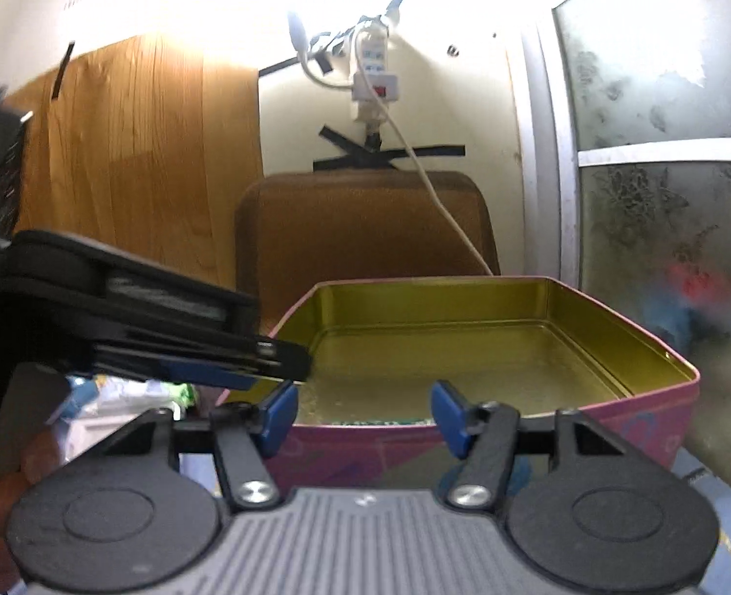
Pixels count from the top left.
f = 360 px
Q1. Tell me whether pixel 384,148 is closer to the camera than the tin near 615,324.
A1. no

Q2. Seen from the camera, which is farther off, pixel 650,271 or pixel 214,123?
A2. pixel 214,123

Q3. Need depth of pixel 350,282 from the camera. Report lengths in mm.
A3. approximately 465 millimeters

Q4. How far is pixel 214,123 from the tin near 615,324? Report lengths in mm.
A4. approximately 578 millimeters

Q5. I'm checking: pixel 340,485 further than 300 millimeters from the camera?
A5. no

Q6. Of pixel 299,173 and pixel 658,221, which has the smaller depth?
A6. pixel 658,221

